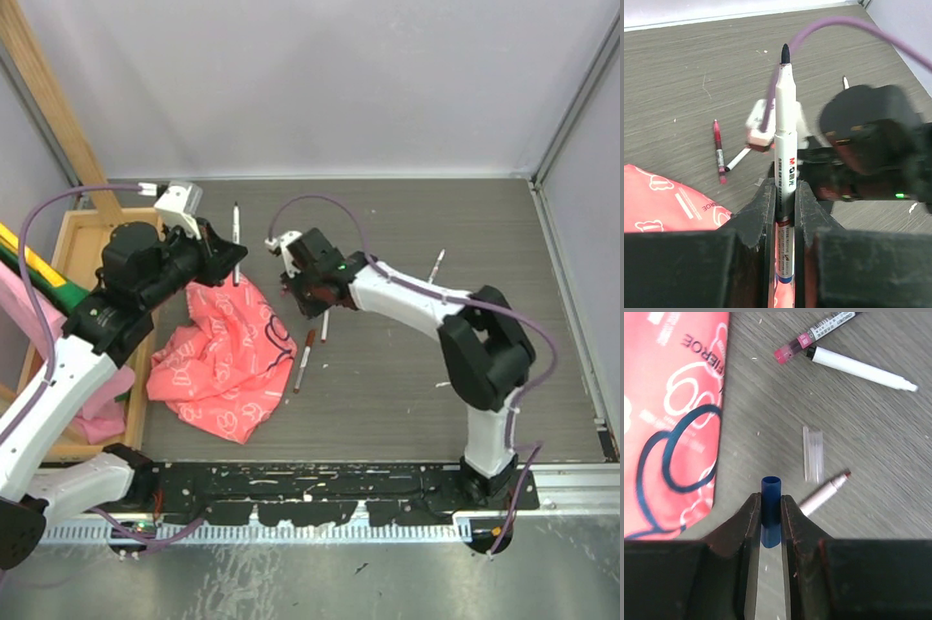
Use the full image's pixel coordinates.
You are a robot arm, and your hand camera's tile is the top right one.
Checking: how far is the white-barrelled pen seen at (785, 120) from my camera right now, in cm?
The camera is 11.0 centimetres from the white-barrelled pen seen at (785, 120).
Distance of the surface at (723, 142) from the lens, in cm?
Maybe 48.0 centimetres.
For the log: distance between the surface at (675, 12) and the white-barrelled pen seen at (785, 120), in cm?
Straight line: 57.2 centimetres.
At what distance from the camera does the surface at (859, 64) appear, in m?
About 0.683 metres.
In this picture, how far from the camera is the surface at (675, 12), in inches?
Estimated at 22.1 inches.
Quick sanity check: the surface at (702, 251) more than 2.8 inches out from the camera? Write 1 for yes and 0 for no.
0
